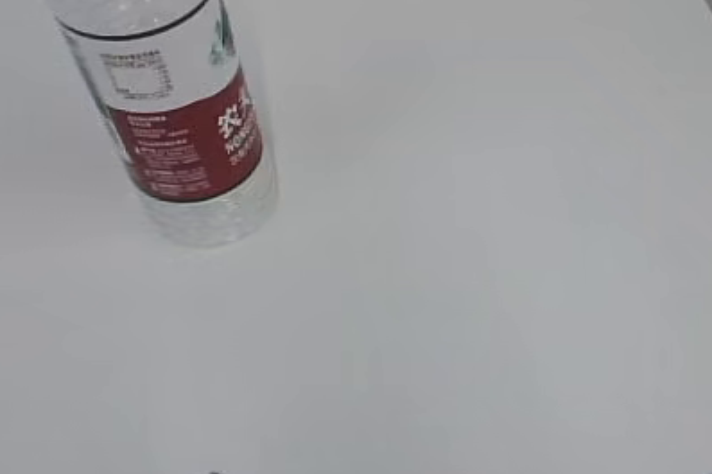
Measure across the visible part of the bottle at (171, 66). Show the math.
Actual size ≈ 6.0 cm
Endpoints: (91, 96), (234, 43)
Size in the image = √((234 - 91)² + (96 - 43)²) = 153 px
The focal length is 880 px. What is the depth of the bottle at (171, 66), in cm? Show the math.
Depth = focal length · actual size / size in the image = 880 · 6.0 / 153 = 34.5 cm
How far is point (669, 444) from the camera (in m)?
0.37
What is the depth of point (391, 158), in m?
0.46
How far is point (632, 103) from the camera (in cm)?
48.0
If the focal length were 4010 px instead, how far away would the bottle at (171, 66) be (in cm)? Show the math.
Depth = focal length · actual size / size in the image = 4010 · 6.0 / 153 = 157.3 cm
